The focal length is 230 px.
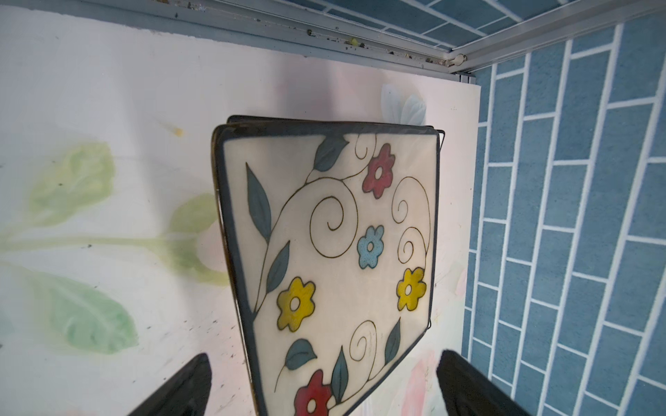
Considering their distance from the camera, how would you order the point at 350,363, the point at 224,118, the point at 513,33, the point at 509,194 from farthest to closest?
the point at 509,194, the point at 513,33, the point at 350,363, the point at 224,118

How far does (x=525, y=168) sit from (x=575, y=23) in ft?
0.558

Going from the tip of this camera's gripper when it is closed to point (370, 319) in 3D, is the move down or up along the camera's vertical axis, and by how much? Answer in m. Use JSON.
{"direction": "down", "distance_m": 0.030}

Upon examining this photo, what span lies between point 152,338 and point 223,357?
0.165 ft

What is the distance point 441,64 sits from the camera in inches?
14.39

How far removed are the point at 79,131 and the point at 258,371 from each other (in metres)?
0.146

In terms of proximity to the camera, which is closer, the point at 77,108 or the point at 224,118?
the point at 77,108

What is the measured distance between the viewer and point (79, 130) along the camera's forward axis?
0.360 feet

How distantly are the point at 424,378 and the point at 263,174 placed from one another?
434mm

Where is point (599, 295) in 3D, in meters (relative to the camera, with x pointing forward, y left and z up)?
(0.337, -0.400, -0.091)

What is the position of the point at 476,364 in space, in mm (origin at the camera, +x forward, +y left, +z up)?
(509, -334, -279)

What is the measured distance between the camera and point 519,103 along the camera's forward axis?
355mm

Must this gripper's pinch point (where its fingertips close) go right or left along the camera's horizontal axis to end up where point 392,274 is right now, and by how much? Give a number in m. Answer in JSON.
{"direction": "right", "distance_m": 0.068}

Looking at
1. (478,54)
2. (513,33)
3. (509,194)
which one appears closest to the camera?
(513,33)

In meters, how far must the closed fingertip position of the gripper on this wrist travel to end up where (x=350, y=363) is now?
0.130

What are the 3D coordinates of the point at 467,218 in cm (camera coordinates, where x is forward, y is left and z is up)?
(40.9, -25.2, 1.5)

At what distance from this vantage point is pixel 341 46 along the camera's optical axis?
0.256 metres

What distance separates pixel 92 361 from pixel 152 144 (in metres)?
0.113

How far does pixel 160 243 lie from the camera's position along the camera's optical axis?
0.135 m

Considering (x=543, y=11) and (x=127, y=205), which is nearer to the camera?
(x=127, y=205)

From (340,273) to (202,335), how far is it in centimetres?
10.4

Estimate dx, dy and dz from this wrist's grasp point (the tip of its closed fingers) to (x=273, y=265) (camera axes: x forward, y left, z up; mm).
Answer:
(43, 29, 30)

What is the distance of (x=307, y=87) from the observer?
181 millimetres

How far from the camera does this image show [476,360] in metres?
0.507

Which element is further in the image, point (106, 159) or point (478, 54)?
point (478, 54)

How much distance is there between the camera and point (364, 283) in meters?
0.206

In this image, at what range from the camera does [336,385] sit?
197mm
